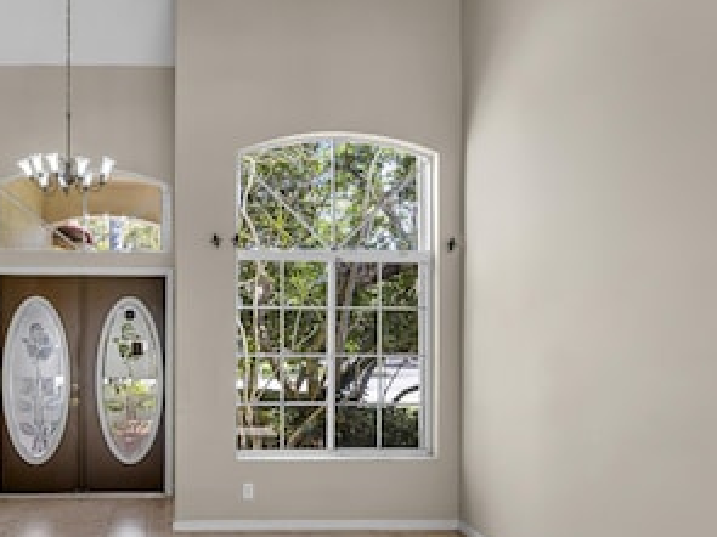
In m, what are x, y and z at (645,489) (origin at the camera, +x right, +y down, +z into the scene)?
(1.22, 1.00, 3.35)

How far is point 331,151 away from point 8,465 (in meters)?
3.89

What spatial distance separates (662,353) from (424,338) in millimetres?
2256

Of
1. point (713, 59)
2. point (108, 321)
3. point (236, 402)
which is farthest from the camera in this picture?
point (108, 321)

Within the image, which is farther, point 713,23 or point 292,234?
point 292,234

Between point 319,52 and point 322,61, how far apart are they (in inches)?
2.9

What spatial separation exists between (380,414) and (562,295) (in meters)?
1.78

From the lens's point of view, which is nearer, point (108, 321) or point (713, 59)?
point (713, 59)

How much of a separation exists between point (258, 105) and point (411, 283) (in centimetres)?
176

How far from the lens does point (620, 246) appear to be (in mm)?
3638

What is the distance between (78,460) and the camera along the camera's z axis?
5.68m

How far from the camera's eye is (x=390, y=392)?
5.33 m

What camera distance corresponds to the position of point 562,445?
13.0 ft

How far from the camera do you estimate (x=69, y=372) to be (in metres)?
5.77

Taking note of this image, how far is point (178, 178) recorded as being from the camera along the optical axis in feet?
16.2

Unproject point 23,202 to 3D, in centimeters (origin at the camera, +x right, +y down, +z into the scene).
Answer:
(-305, -62, 584)

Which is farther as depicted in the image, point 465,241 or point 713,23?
point 465,241

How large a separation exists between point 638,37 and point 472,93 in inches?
69.8

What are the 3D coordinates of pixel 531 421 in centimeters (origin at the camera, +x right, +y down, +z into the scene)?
(96, 92, 431)

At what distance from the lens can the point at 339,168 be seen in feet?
18.0

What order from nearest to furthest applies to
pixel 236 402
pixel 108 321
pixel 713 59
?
pixel 713 59, pixel 236 402, pixel 108 321

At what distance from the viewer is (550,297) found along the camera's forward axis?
4.20 meters

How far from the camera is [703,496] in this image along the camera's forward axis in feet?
9.97
